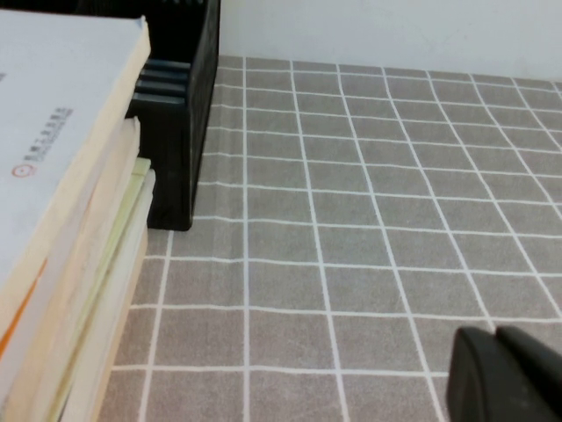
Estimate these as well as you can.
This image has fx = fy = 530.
Query: What's the distance to the surface at (146,312) from the camera position?
A. 29.6 cm
B. 11.1 cm
C. 18.1 cm
Result: A
Query: What's the distance to the surface at (394,212) from the camera position?
A. 39.2 cm
B. 18.6 cm
Result: A
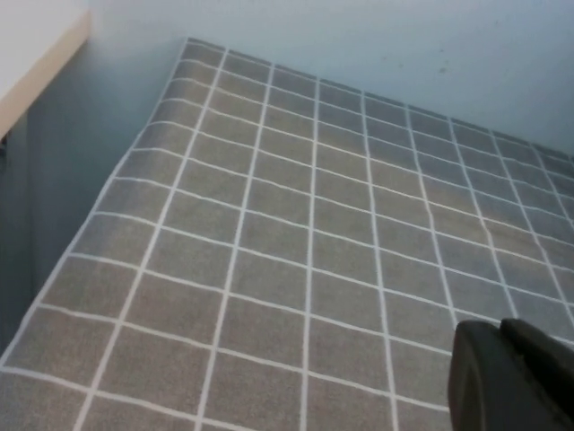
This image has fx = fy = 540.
Query: What's the distance to the surface at (465,72) from the camera position?
A. 26.9 cm
B. 56.6 cm
Result: B
Query: What's the distance to the surface at (27,180) from the camera position?
A. 113.2 cm
B. 59.2 cm
C. 216.4 cm
Result: B
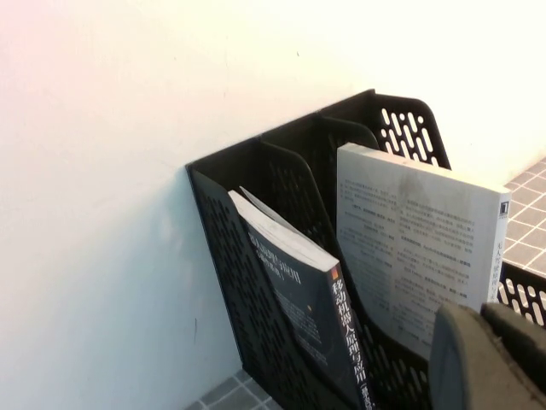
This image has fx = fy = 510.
Query: What's the distance to the surface at (316,254) from the camera position?
A. 17.1 cm
B. 37.3 cm
C. 81.4 cm
Result: B
Query: What's the distance to the surface at (100,143) from the camera position?
A. 45.2 cm
B. 182.4 cm
C. 90.8 cm
D. 22.5 cm
Result: A
